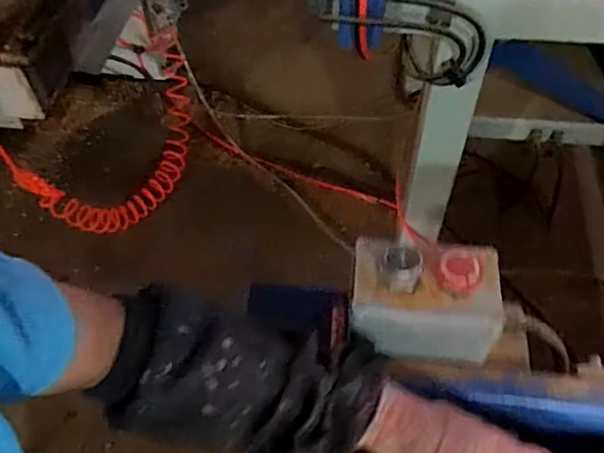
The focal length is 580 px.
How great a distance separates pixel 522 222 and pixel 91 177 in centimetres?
142.7

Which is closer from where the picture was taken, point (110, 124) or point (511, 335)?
point (511, 335)

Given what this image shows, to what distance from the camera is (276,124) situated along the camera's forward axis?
208.3 cm

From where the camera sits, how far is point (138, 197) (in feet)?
6.067

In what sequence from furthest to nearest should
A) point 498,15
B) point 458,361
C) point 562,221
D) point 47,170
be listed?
point 47,170
point 562,221
point 498,15
point 458,361

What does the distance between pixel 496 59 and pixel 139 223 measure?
118.3 centimetres

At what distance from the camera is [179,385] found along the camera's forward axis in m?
0.430

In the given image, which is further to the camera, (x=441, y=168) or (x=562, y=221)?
(x=562, y=221)

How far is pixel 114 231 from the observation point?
1823mm

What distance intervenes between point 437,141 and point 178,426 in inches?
42.46

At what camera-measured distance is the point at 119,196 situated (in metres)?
1.988

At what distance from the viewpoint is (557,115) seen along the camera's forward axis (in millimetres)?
1576

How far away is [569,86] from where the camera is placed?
150.5 centimetres

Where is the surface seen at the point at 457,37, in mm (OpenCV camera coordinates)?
(282, -343, 1057)

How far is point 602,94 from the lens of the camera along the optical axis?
4.855 ft

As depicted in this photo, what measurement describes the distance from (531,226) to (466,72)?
0.845 metres

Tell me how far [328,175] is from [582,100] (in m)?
0.834

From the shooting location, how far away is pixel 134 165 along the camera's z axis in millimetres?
1965

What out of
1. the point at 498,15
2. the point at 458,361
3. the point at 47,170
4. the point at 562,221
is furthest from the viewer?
the point at 47,170

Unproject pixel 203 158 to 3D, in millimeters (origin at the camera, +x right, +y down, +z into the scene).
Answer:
(-330, -227, 1934)

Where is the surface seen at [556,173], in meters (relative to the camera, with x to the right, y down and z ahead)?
(0.733, -0.153, 1.690)

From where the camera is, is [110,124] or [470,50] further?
[110,124]

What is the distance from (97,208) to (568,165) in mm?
1390
